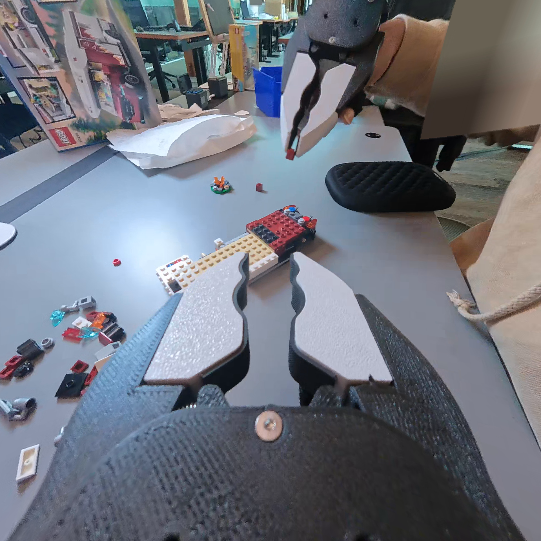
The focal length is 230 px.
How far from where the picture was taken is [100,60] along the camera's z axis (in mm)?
416

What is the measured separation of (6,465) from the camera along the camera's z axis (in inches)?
5.57

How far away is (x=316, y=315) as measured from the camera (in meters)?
0.08

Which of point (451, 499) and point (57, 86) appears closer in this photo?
point (451, 499)

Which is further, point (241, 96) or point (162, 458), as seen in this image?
point (241, 96)

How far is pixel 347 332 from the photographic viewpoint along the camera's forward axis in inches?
3.05

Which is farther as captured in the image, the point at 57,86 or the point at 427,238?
the point at 57,86

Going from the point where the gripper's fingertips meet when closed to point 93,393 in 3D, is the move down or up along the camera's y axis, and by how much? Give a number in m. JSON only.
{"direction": "down", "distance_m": 0.041}

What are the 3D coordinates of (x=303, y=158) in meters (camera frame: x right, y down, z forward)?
(0.064, -0.220, 0.444)

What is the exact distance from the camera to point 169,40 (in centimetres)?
237.2

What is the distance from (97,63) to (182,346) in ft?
1.98

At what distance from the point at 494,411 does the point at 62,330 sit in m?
0.35

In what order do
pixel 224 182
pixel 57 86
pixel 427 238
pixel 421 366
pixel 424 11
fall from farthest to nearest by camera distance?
1. pixel 424 11
2. pixel 57 86
3. pixel 224 182
4. pixel 427 238
5. pixel 421 366

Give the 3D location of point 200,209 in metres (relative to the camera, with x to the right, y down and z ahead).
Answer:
(-0.101, -0.088, 0.327)

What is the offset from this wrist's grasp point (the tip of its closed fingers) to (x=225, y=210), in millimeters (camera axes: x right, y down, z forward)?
(-64, -77, 180)

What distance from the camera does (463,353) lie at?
0.631 ft

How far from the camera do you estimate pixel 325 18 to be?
22.0 centimetres

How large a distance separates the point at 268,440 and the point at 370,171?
1.339ft

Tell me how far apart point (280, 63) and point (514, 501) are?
5677 mm

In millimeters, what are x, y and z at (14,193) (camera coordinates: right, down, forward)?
(-389, -117, 346)

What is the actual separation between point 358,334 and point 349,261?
0.650 feet

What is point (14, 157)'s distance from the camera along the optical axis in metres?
0.43

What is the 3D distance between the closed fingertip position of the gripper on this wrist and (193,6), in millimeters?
6145

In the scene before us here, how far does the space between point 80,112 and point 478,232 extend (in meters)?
0.69

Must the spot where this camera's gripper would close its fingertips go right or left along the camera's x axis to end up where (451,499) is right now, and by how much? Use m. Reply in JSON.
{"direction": "right", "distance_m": 0.033}

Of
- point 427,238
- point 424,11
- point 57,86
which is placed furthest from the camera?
point 424,11

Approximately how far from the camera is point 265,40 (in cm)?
472.1
